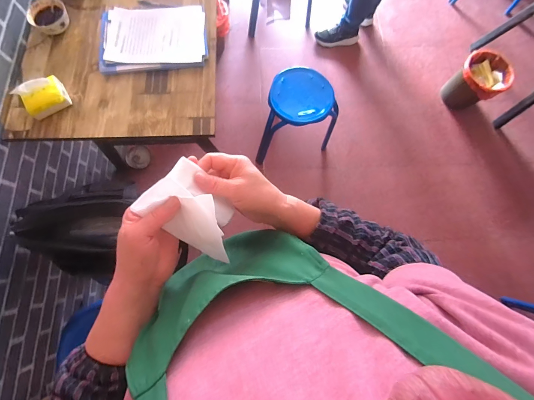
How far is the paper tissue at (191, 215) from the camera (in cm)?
33.0
